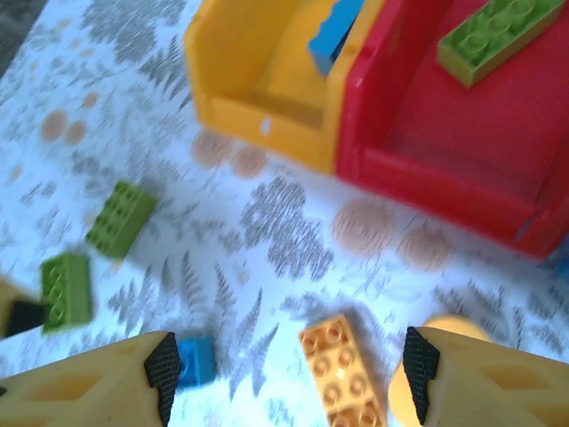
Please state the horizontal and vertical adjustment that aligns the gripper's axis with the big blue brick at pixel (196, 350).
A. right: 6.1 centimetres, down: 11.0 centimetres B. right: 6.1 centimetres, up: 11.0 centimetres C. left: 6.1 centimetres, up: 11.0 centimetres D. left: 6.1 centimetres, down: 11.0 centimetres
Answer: D
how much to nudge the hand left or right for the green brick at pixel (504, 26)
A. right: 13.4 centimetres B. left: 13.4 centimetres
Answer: A
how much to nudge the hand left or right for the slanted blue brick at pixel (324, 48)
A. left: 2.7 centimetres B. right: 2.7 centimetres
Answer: B
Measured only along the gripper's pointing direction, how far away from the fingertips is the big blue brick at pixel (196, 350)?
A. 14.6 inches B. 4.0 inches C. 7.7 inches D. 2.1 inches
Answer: B
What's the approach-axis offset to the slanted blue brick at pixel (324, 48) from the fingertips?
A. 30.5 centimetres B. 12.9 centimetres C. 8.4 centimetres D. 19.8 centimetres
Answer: D
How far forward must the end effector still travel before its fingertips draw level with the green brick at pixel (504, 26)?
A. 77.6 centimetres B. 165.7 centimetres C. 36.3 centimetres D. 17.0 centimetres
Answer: D
